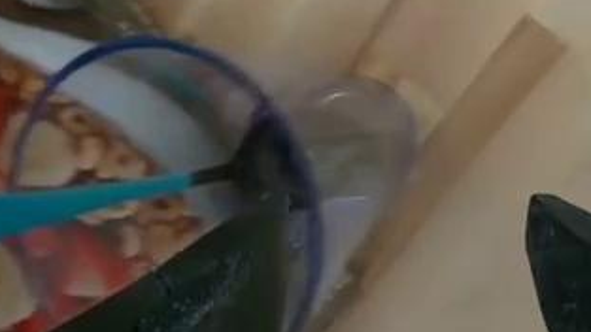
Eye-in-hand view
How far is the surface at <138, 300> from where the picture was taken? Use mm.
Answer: 71 millimeters
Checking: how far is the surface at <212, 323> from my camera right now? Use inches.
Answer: 2.7 inches
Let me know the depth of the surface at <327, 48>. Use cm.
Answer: 27.8 centimeters
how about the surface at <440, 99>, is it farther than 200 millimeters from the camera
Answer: Yep
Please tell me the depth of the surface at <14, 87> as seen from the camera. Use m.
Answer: 0.220 meters
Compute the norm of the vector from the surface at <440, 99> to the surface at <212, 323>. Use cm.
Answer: 21.1 centimeters
